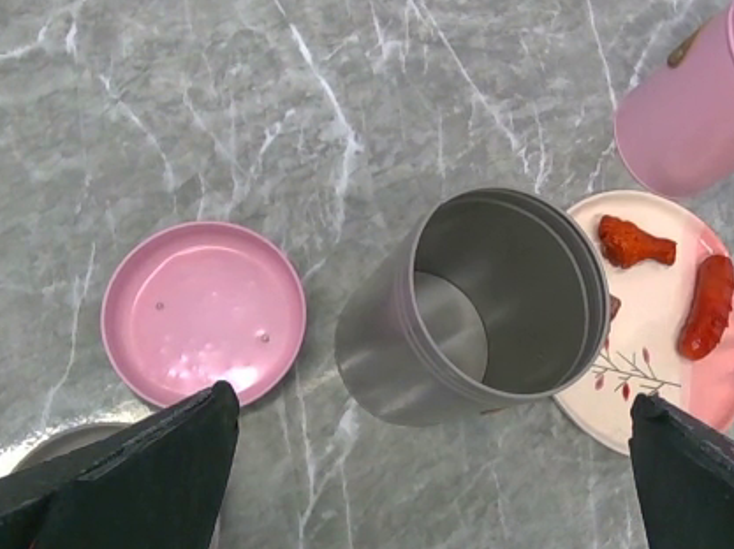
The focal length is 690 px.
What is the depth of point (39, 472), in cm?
9.6
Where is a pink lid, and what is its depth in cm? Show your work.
Pixel: (205, 303)
Opposite edges: (102, 315), (304, 311)
Size in the image = sqrt((304 - 102)^2 + (315 - 311)^2) = 202 px
Actual size: about 11.2 cm
Depth = focal length * actual size / size in the image = 690 * 11.2 / 202 = 38.3 cm
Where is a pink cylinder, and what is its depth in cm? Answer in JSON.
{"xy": [685, 131], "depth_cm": 50.7}
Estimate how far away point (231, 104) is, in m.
0.454
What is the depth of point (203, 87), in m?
0.450
